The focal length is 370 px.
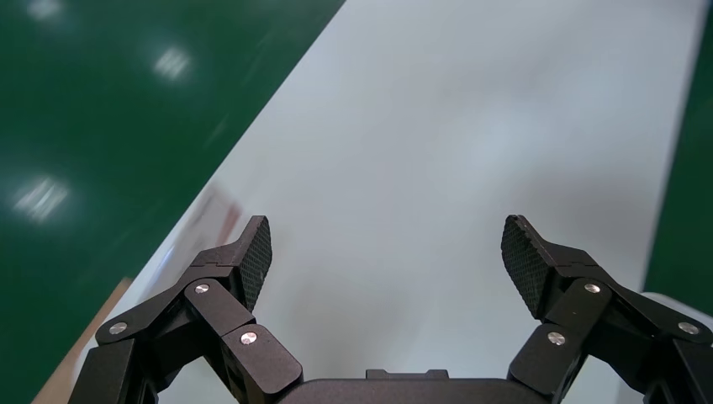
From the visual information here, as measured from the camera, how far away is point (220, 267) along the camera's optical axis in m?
0.119

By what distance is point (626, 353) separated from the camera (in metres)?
0.097

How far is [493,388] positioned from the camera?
7.2 cm

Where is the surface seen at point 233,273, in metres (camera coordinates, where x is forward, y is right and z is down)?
(0.119, -0.040, 0.022)

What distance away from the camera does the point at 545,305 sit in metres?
0.124

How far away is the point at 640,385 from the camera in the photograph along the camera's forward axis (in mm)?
97

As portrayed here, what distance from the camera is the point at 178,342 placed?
3.91 inches

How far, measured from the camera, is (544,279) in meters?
0.120

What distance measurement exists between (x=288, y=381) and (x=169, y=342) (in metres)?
0.043

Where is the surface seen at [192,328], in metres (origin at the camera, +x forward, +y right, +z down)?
(0.101, -0.046, 0.034)

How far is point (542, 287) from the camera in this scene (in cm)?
12.2

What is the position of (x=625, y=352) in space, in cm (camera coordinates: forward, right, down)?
(9.7, 7.2, 3.9)

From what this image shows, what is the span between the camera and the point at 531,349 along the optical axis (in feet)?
0.266
